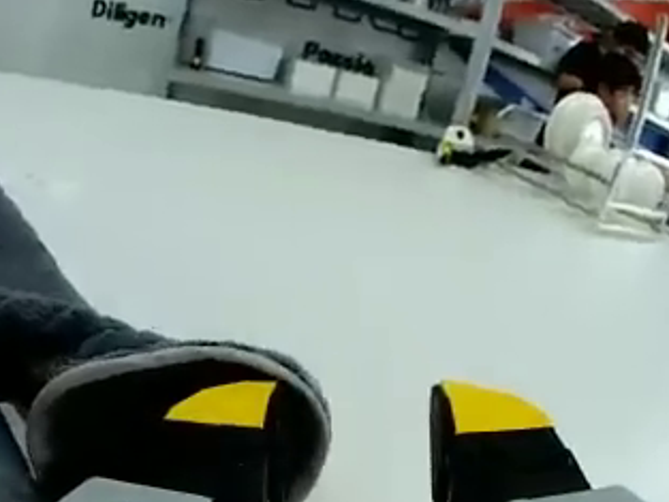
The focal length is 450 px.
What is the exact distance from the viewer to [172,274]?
1.005 ft

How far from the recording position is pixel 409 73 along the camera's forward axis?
2.36 m

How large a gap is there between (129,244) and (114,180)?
5.40 inches

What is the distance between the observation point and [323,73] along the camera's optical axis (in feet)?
7.40

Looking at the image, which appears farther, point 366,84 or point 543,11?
point 543,11

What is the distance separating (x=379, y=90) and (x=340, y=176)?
1.91 metres

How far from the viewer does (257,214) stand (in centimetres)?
45.0

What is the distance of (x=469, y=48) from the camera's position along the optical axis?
105.58 inches

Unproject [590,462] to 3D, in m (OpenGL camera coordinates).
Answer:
(0.147, -0.132, -0.217)

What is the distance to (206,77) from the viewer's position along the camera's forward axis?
6.576 ft

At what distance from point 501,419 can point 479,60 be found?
2.38 m

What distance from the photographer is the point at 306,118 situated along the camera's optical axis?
101.66 inches

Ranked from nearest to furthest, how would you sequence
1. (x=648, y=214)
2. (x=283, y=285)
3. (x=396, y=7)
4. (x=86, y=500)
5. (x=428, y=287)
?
(x=86, y=500) < (x=283, y=285) < (x=428, y=287) < (x=648, y=214) < (x=396, y=7)

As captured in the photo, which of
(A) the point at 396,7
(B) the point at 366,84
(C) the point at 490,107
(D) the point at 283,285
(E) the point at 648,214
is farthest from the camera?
(C) the point at 490,107

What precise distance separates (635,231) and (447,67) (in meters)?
2.26

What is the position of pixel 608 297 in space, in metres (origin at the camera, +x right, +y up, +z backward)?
(0.323, -0.068, -0.470)

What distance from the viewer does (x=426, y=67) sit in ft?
8.20

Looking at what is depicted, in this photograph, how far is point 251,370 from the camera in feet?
0.38

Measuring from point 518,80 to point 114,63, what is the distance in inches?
106.86

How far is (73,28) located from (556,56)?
2915mm

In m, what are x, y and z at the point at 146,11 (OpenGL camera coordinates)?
(-1.105, 1.329, -2.171)

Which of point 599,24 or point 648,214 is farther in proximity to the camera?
point 599,24

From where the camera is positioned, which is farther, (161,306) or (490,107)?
(490,107)
